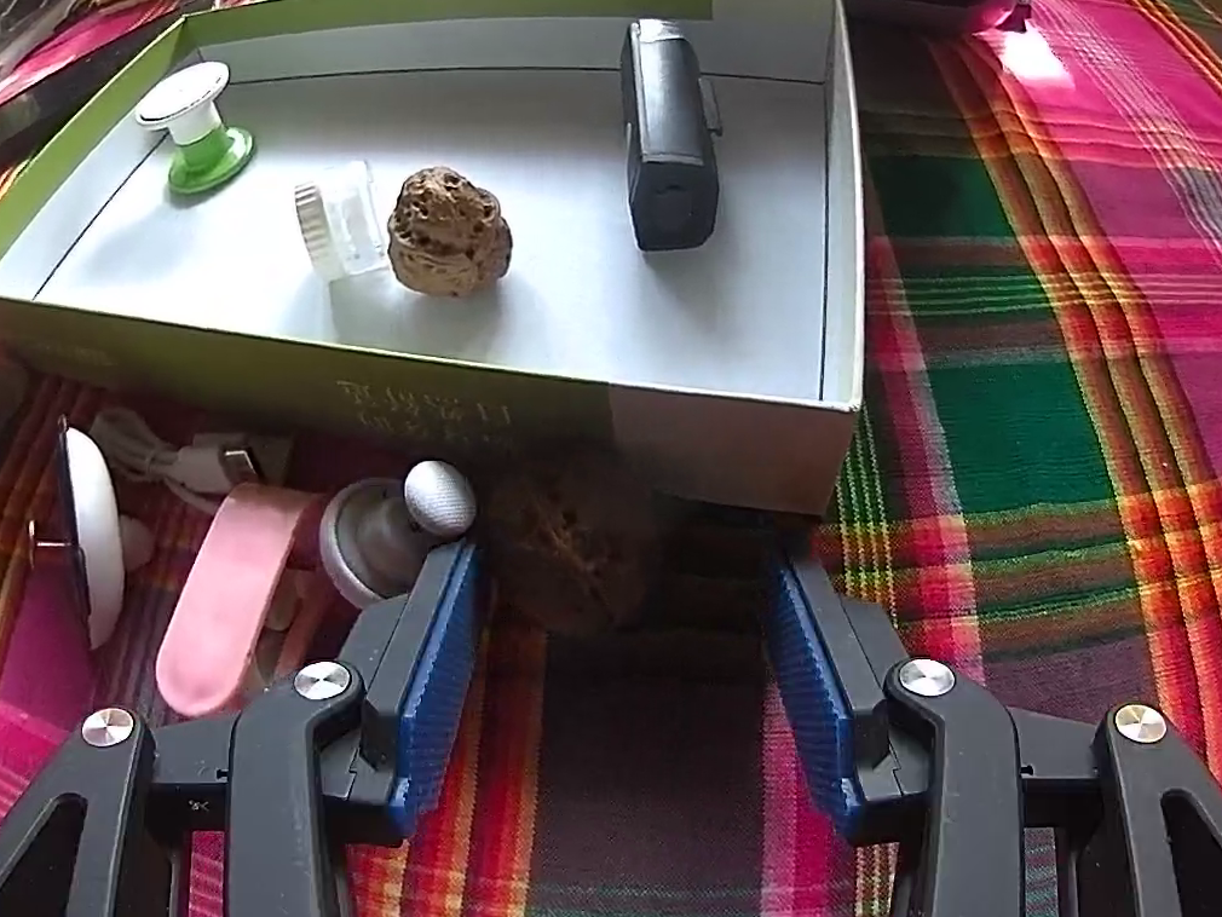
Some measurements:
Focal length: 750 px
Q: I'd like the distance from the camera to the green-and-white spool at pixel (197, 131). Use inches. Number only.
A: 7.9
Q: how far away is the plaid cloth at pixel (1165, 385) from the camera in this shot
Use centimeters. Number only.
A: 14.0
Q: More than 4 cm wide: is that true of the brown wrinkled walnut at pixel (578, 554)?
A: No
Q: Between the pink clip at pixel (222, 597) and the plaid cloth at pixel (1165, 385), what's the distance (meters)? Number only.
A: 0.199
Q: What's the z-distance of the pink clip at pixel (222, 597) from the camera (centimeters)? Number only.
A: 10.6
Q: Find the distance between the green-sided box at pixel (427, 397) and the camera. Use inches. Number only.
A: 4.8
